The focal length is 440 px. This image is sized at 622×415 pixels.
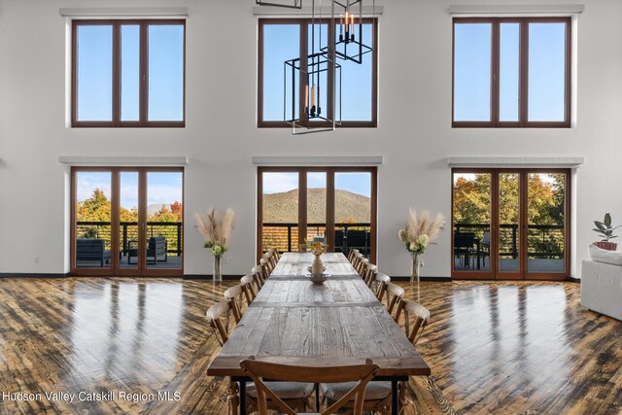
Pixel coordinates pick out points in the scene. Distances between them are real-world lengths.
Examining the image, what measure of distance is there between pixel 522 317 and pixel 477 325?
800mm

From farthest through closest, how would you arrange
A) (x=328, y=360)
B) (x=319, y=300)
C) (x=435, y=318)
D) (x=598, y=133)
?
(x=598, y=133) > (x=435, y=318) > (x=319, y=300) > (x=328, y=360)

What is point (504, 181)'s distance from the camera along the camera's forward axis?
8.25m

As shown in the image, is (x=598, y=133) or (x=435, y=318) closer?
(x=435, y=318)

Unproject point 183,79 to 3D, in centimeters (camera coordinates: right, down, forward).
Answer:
(-241, -242, 838)

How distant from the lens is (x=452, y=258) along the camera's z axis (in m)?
8.23

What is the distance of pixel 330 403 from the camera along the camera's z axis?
7.36 ft

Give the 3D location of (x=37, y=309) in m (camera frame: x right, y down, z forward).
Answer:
(-3.46, 1.29, 5.62)

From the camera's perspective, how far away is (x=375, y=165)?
27.1 ft

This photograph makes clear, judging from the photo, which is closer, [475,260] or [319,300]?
[319,300]

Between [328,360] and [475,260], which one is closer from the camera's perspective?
[328,360]

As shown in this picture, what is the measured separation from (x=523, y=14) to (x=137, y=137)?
296 inches

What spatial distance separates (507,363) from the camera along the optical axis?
3754mm

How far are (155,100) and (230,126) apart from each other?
154 centimetres

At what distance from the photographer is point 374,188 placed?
8.37m

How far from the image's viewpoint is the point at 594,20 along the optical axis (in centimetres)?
809

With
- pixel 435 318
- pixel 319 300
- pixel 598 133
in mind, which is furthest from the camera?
pixel 598 133

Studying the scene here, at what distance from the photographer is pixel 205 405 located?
2.94 meters

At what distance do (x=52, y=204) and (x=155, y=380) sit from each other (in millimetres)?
6308

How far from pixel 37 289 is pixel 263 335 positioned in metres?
6.43

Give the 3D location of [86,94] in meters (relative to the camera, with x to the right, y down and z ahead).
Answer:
(-4.30, -2.16, 8.49)

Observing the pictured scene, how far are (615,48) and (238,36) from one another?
691cm

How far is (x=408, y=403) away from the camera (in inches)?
91.7
